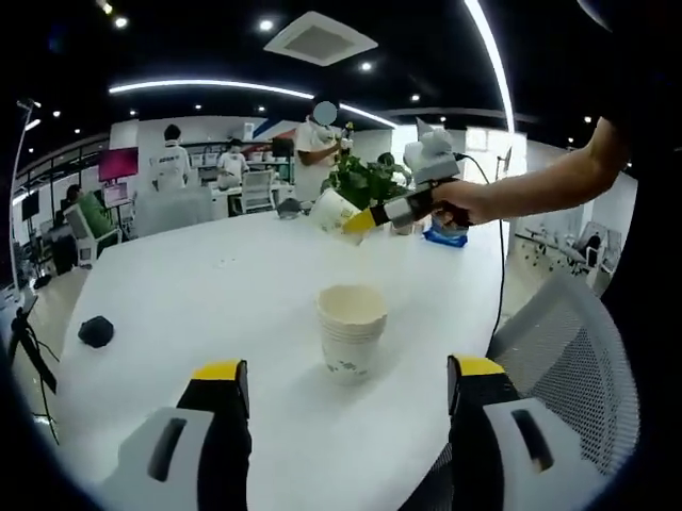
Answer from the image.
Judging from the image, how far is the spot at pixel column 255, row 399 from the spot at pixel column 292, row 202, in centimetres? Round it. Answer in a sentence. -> A straight line from the spot at pixel column 255, row 399 to the spot at pixel column 292, row 202 would be 98 cm long.
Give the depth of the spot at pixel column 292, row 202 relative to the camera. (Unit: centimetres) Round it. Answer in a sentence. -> The spot at pixel column 292, row 202 appears at a camera distance of 108 cm.
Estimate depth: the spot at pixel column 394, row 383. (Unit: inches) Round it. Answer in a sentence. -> Along the camera's viewing axis, the spot at pixel column 394, row 383 is 10 in out.
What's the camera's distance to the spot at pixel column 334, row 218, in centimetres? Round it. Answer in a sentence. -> The spot at pixel column 334, row 218 is at a depth of 33 cm.
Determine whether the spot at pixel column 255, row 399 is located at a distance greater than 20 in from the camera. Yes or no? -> No.
